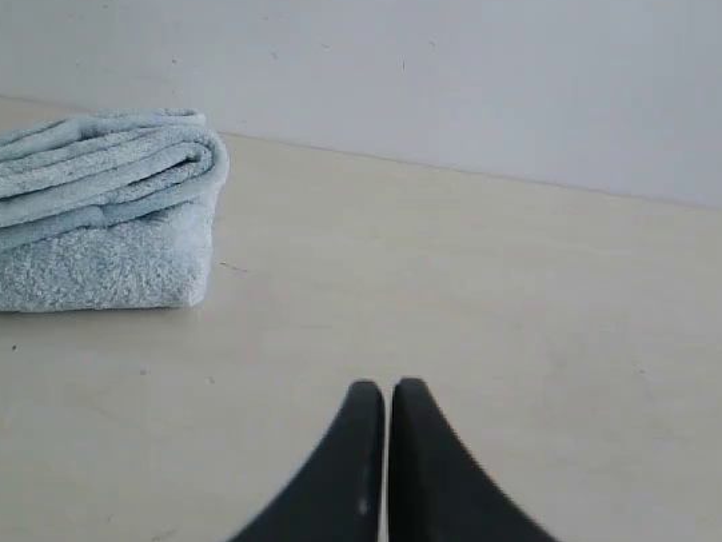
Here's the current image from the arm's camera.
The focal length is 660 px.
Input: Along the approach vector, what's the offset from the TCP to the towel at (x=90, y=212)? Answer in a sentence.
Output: In the gripper's forward direction, the gap from the tips to the towel at (x=90, y=212) measures 28.2 cm.
